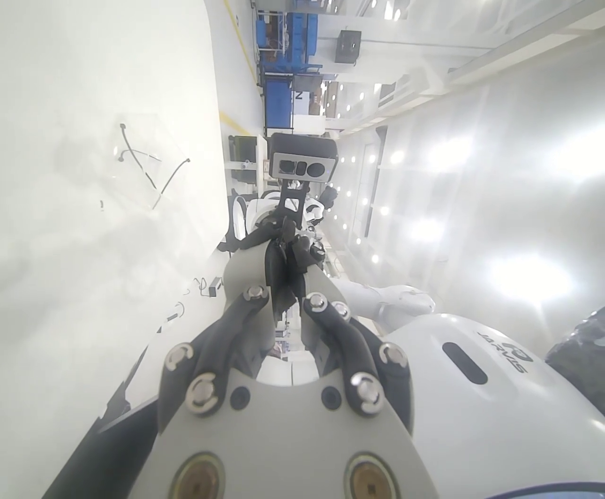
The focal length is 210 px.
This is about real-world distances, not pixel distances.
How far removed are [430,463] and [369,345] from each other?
1.063 ft

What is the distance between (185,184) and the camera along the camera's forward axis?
1.407ft

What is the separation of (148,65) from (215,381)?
17.24 inches

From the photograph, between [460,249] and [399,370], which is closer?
[399,370]

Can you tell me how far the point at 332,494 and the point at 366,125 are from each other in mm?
7483

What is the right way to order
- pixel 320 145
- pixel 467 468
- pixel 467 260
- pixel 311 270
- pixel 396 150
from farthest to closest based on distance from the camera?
pixel 396 150 > pixel 467 260 > pixel 467 468 > pixel 320 145 > pixel 311 270

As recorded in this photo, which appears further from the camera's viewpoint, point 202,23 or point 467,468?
point 202,23

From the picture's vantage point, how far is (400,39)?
4.183m

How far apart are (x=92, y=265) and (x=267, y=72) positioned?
5873 millimetres

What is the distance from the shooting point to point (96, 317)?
23.0 cm

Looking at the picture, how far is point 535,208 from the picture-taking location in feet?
10.153

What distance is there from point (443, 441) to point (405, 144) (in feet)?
20.592

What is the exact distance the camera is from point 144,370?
50.33 inches

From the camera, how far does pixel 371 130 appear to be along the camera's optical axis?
20.158 feet

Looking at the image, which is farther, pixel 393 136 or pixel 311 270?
pixel 393 136

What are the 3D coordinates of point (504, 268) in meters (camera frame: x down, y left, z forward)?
(0.327, -3.433, 3.395)

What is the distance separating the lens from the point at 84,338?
0.708 feet

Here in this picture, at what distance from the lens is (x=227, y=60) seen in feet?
9.186

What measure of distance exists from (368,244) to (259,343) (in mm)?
6456

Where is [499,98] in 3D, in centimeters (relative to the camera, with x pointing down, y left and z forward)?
(-249.5, -350.1, 353.1)

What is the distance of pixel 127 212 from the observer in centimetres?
27.4

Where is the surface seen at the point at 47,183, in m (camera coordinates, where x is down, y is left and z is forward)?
(-0.056, 0.208, 0.181)

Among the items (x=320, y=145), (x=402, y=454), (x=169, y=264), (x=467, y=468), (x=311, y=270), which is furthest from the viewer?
(x=169, y=264)
